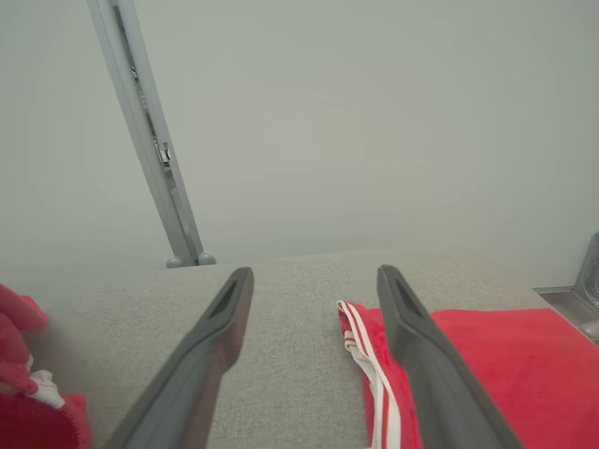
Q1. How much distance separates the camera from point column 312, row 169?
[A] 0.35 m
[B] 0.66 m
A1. B

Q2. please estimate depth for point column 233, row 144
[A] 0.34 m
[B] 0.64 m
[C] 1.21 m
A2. B

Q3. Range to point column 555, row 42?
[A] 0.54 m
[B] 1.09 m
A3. A

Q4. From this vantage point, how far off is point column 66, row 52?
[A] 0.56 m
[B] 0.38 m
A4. A

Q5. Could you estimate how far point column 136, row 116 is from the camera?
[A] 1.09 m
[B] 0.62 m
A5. B

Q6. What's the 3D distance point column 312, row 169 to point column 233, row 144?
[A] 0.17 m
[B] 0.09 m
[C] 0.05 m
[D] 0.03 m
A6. A

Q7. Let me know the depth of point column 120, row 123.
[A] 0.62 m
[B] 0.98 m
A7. A

